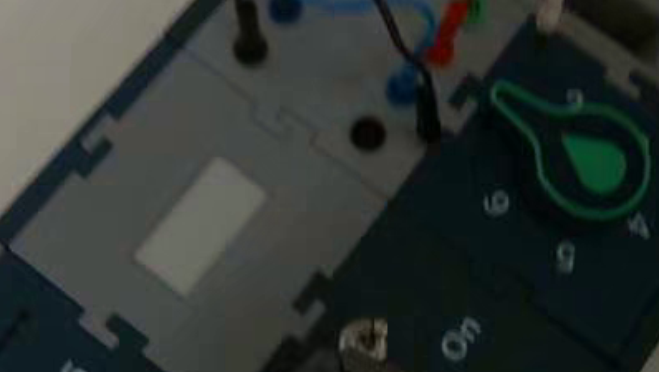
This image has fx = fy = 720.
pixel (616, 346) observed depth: 25.9 cm
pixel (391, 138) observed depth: 27.5 cm
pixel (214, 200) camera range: 26.3 cm
